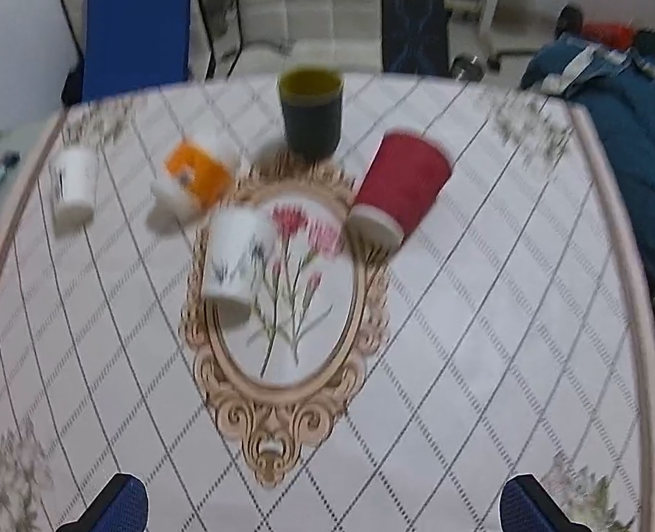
Looking through the camera, point <467, 26> is about one hundred ninety-nine centimetres away.
Of point <165, 274> and the bench seen at <500, 411>, the camera is closer to the bench seen at <500, 411>.
The distance separating point <165, 274> and the bench seen at <500, 411> is roughly thirty-nine centimetres.
